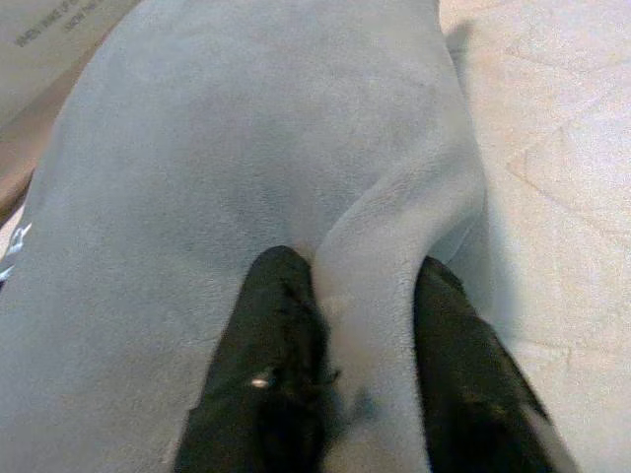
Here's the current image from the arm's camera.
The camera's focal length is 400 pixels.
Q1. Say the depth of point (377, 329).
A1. 67mm

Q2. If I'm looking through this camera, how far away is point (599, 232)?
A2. 180mm

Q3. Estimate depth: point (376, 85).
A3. 112mm

